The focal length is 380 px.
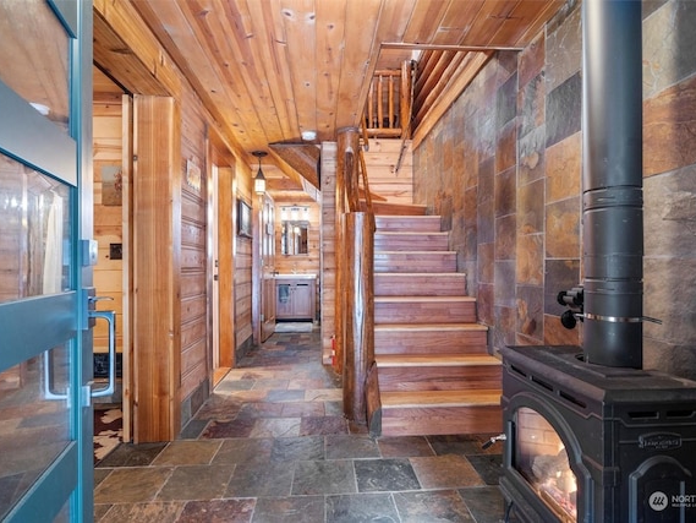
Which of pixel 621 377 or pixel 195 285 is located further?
pixel 195 285

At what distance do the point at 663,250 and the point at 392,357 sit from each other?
67.1 inches

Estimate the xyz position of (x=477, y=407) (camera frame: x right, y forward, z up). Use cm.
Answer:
(77, 224, -87)

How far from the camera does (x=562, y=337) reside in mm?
1800

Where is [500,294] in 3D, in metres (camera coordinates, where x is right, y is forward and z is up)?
(1.01, 2.48, -0.22)

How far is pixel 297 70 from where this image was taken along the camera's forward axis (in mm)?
2397

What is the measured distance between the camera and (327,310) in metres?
3.96

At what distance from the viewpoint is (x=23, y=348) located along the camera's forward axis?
2.63 ft

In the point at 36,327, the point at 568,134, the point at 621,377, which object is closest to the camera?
the point at 36,327

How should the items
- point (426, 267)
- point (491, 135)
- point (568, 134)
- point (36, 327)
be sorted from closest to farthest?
point (36, 327) → point (568, 134) → point (491, 135) → point (426, 267)

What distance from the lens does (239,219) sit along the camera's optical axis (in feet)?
13.3

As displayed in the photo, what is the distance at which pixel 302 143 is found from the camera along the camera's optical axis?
13.0ft

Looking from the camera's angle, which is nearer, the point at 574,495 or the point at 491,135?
the point at 574,495

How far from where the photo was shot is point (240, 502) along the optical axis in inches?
66.5

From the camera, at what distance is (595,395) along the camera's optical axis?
3.20 feet

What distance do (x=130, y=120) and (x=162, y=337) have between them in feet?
4.19

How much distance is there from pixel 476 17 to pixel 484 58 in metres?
0.71

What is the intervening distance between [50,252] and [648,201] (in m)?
1.88

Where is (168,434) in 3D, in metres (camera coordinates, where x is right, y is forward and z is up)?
(-1.07, 2.25, -1.03)

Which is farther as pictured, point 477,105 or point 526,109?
point 477,105

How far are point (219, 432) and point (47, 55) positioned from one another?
2153 mm

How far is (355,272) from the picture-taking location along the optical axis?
2482 millimetres

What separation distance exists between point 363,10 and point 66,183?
5.09 ft
